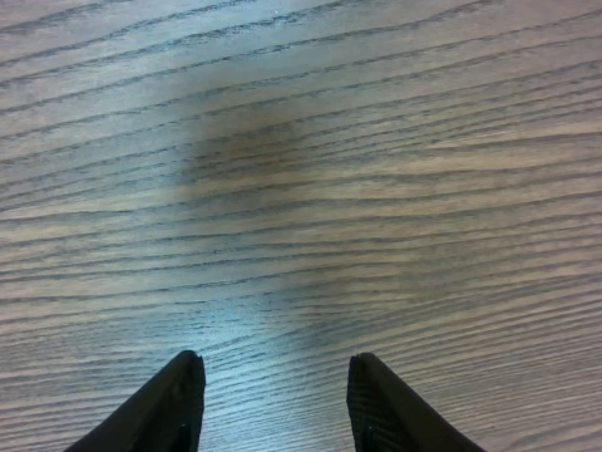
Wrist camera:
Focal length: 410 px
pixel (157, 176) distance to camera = 15.6 cm
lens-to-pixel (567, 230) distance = 19.1 cm
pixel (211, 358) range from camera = 18.4 cm
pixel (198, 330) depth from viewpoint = 17.9 cm
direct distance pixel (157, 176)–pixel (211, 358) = 8.6 cm
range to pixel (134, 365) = 18.0 cm
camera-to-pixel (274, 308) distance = 18.1 cm
